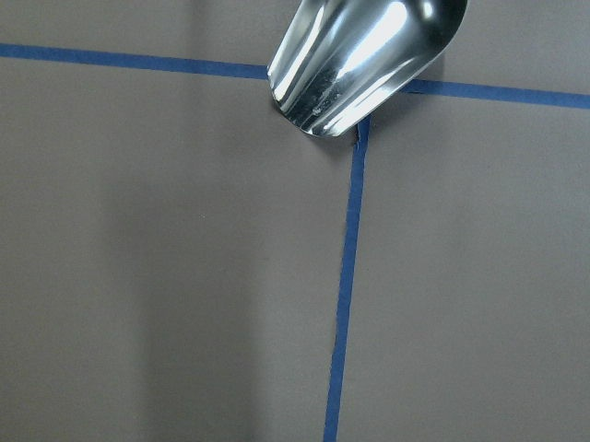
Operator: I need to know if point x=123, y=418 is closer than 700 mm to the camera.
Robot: yes
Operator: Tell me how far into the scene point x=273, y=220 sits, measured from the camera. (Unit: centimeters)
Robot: approx. 32.6 cm
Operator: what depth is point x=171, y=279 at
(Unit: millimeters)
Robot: approx. 331 mm
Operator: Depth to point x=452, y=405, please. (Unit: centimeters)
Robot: approx. 33.4 cm
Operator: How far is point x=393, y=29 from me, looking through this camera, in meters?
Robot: approx. 0.290 m
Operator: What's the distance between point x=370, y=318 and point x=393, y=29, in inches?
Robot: approx. 8.3 in
